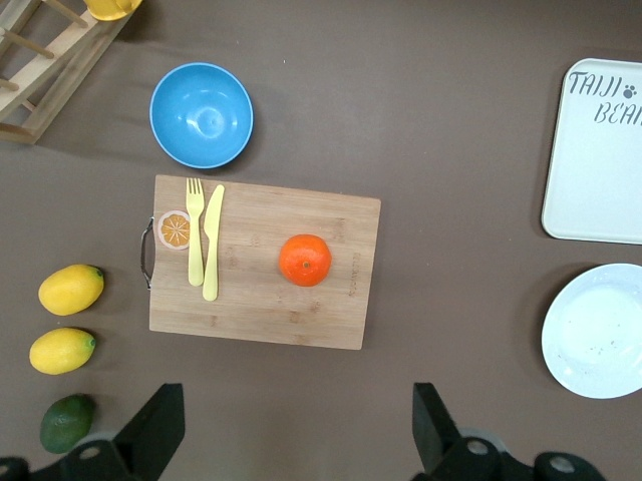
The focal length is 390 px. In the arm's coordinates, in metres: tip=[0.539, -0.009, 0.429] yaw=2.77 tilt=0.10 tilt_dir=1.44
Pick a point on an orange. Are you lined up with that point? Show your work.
Orange: pixel (306, 258)
Going straight down, the gripper lands at: (309, 237)
Gap right in the image ≈ -0.004 m
Gap up in the image ≈ -0.024 m
Image right, in the arm's axes = (cos(yaw), sin(yaw)) = (cos(2.77), sin(2.77)) = (-0.932, 0.363)
Image up, in the arm's axes = (-sin(yaw), cos(yaw)) = (-0.363, -0.932)
Move = gap right × image right + gap up × image up = -0.004 × (-0.932, 0.363) + (-0.024) × (-0.363, -0.932) = (0.012, 0.021) m
Goal = tip + move = (0.539, -0.009) + (0.012, 0.021) = (0.551, 0.012) m
Distance to move = √(0.012² + 0.021²) = 0.024 m
Lined up (within 0.02 m)? 0.024 ≥ 0.02, so no
